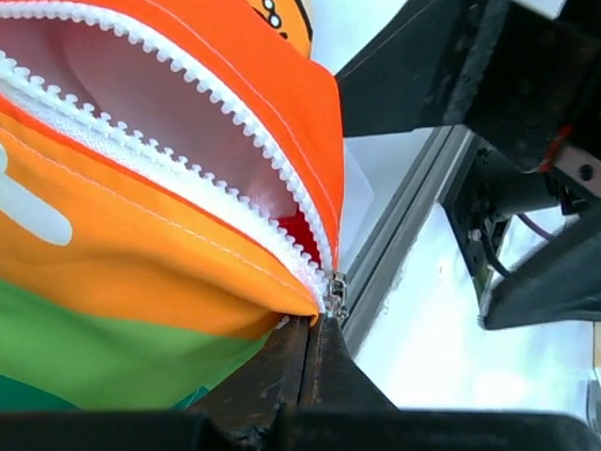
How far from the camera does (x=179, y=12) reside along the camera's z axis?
0.126 meters

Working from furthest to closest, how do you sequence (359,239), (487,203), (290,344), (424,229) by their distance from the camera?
(487,203)
(424,229)
(359,239)
(290,344)

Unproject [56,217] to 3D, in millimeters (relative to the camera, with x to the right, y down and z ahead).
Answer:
(-51, -1, 114)

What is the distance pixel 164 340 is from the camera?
0.416ft

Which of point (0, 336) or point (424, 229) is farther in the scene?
point (424, 229)

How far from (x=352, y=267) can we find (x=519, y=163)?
125 millimetres

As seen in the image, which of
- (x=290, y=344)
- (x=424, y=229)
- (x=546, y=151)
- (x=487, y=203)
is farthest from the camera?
(x=487, y=203)

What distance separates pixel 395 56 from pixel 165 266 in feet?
0.361

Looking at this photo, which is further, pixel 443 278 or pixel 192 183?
pixel 443 278

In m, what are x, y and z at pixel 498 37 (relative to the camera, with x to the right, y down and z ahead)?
(0.076, -0.071, 0.203)

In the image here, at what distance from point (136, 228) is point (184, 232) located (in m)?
0.010

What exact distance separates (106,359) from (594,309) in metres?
0.127

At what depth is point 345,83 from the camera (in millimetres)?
178

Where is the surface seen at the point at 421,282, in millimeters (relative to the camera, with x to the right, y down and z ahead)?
(84, 40, 362)

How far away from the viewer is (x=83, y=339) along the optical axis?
0.425 feet

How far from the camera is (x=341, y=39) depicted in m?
0.340

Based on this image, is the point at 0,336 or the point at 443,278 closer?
the point at 0,336

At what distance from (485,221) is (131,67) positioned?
0.398m

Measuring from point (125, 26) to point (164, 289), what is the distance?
0.057 metres

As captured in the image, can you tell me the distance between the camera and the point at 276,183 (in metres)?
0.138

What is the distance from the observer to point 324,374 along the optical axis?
9.5 cm

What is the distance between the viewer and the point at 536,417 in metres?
0.032

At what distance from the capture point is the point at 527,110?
0.197 m
